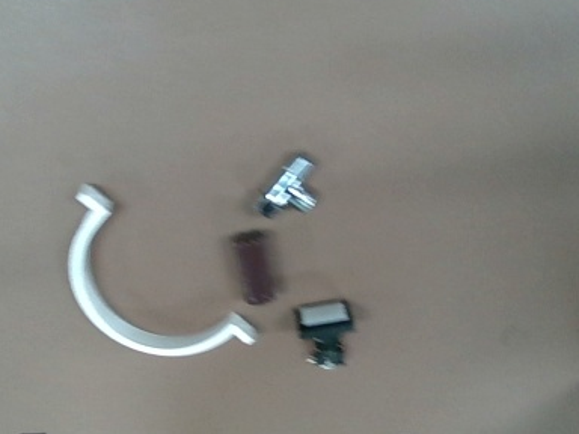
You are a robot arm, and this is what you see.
Query: Depth reading at pixel (x=522, y=91), in cm? No need to be exact. Say it as you would aloud.
Result: forty-nine centimetres
Query: Depth reading at pixel (x=32, y=73), in cm? No need to be exact. Say it as you would aloud.
Result: forty-six centimetres
Query: Depth reading at pixel (x=116, y=110), in cm? No need to be exact. Say it as you would aloud.
Result: forty-eight centimetres
Query: Depth reading at pixel (x=208, y=353), in cm? No need to be exact. Say it as you would aloud.
Result: fifty-five centimetres
